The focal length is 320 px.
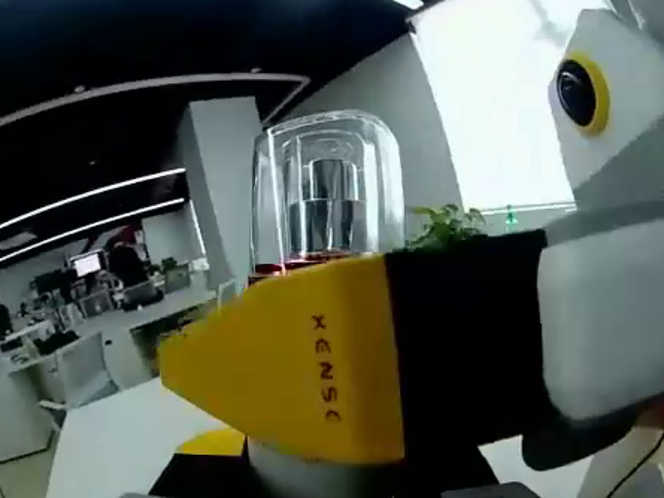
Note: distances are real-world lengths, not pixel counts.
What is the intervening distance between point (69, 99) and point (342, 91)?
8.877 feet

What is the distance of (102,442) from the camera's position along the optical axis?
560 millimetres

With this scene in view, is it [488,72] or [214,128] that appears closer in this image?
[488,72]

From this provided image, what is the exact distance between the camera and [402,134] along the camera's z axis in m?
2.75

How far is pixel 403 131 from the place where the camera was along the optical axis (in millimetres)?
2728

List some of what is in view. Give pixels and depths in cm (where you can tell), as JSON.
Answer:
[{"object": "table", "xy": [124, 440], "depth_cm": 57.2}, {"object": "bottle", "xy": [326, 203]}]

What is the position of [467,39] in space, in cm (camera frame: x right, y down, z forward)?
(110.7, -169.3, 195.4)

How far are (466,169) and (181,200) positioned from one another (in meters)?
4.96

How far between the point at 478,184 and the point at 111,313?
382.6cm

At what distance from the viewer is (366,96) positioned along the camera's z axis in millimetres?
2926

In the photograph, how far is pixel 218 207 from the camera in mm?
2902

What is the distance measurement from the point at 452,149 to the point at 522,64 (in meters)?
0.98

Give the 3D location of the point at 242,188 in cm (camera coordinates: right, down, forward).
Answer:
(-89.0, -61.9, 305.9)

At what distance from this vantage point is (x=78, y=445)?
53.4 cm

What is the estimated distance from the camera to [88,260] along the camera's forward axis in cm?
397.3

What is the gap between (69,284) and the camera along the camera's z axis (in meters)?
4.26

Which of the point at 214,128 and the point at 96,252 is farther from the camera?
the point at 96,252

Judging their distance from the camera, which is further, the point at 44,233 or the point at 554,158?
the point at 44,233
